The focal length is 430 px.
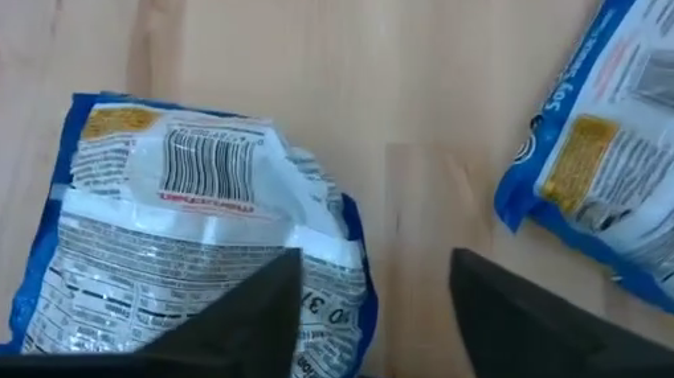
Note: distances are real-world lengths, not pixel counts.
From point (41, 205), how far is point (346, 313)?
13.4 cm

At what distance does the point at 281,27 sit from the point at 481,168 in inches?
4.05

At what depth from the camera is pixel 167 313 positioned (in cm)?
11.3

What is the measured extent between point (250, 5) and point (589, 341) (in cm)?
17.6

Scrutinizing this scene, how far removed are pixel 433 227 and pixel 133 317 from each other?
11.1 centimetres

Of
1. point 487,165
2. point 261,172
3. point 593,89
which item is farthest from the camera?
point 487,165

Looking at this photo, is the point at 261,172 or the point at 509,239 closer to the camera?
the point at 261,172

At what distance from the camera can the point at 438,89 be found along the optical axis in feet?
0.588

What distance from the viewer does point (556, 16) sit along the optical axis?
0.603ft

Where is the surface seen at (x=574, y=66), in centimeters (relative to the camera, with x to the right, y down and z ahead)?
(8.9, -4.6, 15.9)

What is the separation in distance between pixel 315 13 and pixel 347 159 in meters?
0.065

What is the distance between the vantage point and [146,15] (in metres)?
0.184

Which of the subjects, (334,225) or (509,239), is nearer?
(334,225)

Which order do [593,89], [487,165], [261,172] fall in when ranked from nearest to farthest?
[261,172] < [593,89] < [487,165]

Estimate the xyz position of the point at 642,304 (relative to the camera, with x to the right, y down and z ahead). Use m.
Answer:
(0.120, 0.045, 0.166)

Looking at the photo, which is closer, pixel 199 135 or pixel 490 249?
pixel 199 135

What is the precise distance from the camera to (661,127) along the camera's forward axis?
14.4 centimetres

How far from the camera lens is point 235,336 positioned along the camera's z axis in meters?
0.062

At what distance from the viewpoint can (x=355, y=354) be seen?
12.7 cm

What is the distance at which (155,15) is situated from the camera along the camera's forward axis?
18.4cm

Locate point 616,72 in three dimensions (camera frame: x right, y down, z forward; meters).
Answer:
(0.100, -0.042, 0.151)

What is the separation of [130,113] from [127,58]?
0.067m

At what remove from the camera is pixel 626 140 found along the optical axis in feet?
0.479
